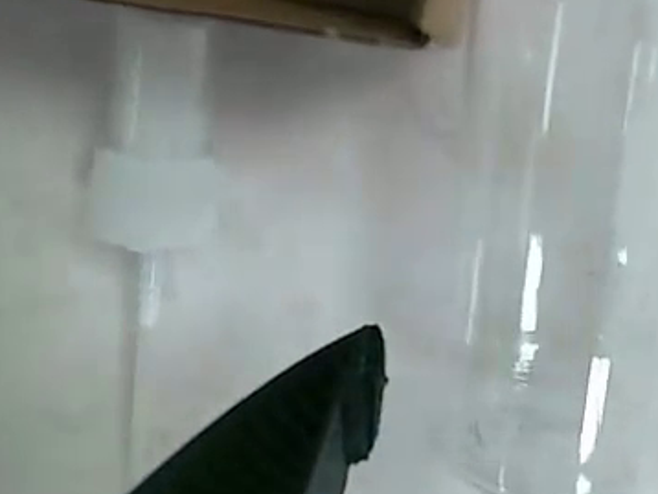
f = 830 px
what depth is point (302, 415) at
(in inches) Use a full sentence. The z-distance from the camera to point (302, 415) is 4.5 in.
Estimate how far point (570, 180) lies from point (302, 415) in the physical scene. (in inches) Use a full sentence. Measured in 3D, the distance from point (302, 415) to point (570, 180) is 3.2 in.
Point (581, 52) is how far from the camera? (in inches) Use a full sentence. The camera is separated from point (581, 52) by 6.3 in.
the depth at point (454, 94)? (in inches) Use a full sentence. Point (454, 94) appears at a camera distance of 6.6 in.
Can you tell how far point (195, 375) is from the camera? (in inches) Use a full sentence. Seen from the camera, point (195, 375) lies at a depth of 7.5 in.
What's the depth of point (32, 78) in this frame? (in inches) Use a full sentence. From where the picture was taken, point (32, 78) is about 7.1 in away.
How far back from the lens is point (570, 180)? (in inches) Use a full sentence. The camera sees point (570, 180) at a depth of 6.5 in.
